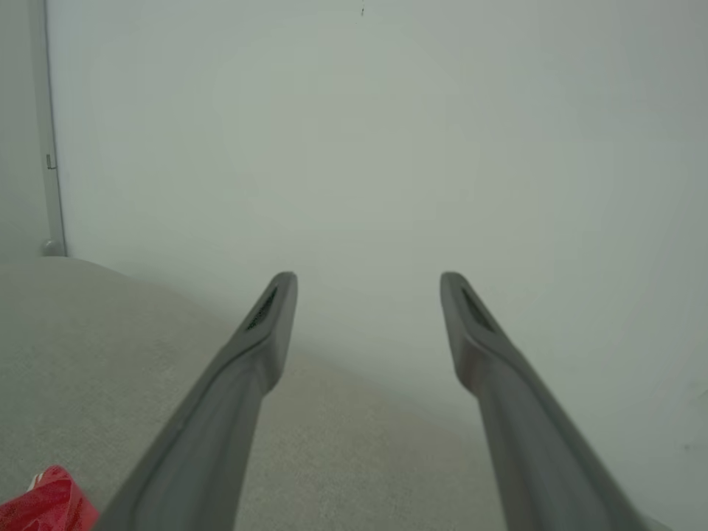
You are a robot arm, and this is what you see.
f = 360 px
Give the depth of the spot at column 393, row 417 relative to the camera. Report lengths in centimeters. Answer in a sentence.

The spot at column 393, row 417 sits 47.7 centimeters from the camera.

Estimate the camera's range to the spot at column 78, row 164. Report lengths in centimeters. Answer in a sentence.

From where the picture was taken, the spot at column 78, row 164 is about 86.8 centimeters away.

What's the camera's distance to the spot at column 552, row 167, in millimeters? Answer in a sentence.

The camera sees the spot at column 552, row 167 at a depth of 482 millimeters.

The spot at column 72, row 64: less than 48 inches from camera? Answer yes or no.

yes

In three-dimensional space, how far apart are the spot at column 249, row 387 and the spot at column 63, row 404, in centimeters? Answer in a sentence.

Taking depth into account, the spot at column 249, row 387 and the spot at column 63, row 404 are 43.3 centimeters apart.

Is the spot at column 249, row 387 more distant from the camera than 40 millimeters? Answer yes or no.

yes

